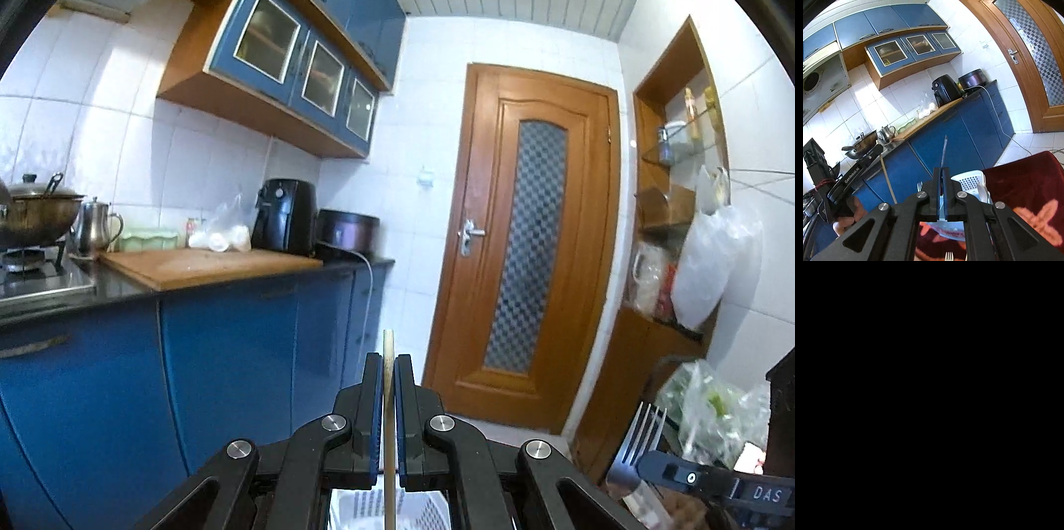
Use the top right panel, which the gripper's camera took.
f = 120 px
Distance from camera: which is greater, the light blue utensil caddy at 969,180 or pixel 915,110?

pixel 915,110

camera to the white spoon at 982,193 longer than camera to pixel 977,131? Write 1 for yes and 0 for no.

0

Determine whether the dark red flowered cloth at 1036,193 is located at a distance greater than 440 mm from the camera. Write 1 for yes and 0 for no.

0

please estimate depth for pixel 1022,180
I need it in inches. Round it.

approximately 12 in

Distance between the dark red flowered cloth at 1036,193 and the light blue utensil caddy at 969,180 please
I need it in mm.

approximately 229 mm

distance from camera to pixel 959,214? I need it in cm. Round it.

approximately 6 cm

